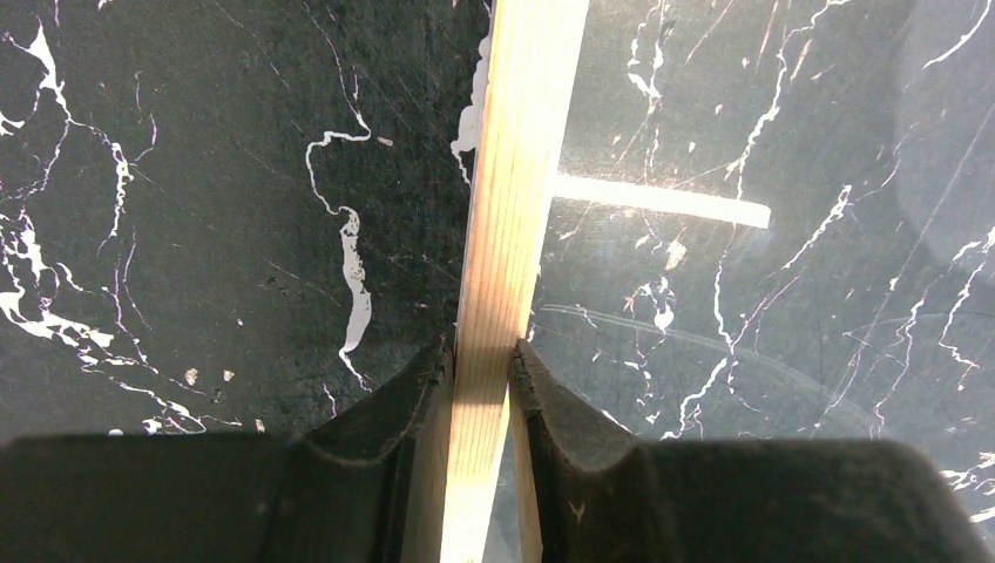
Which way to the wood strip at (536, 29) from the tool tip, left or right? right
Ignoring left-right and up-down, how far ahead of the fingers along the gripper's axis is the wood strip at (536, 29)? approx. 0.023 meters
